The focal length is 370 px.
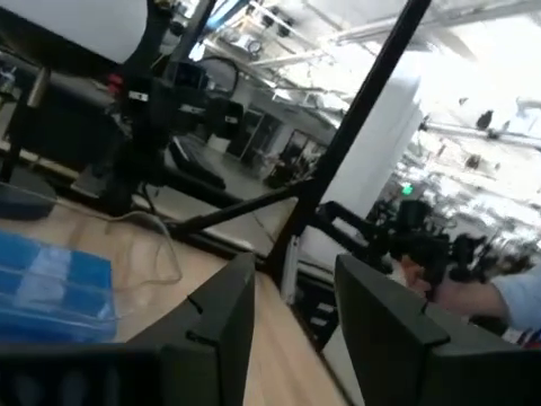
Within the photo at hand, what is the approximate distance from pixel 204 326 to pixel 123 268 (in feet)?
1.358

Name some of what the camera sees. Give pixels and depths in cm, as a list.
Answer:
- blue cases (8, 294): 30.1 cm

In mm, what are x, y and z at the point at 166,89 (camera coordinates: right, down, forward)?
(-150, -163, 522)

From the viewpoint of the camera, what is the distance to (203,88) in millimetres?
539

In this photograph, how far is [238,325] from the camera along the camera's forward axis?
0.073 m

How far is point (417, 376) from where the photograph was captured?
61 millimetres

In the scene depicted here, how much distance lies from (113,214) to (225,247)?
0.200 m

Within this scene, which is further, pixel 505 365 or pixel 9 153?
pixel 9 153

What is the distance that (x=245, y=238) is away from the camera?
2.469 feet

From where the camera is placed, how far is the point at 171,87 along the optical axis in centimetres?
51.6

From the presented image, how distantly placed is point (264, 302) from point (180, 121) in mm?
302

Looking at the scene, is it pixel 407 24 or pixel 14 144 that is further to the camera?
pixel 407 24

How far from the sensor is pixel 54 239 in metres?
0.419

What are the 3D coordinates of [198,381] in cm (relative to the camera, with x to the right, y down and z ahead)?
(-0.9, 2.3, 4.7)

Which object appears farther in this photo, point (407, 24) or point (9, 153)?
point (407, 24)

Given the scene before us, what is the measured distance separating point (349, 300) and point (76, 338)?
0.302 m

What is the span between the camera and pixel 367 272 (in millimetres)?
91

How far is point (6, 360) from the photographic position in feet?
0.111
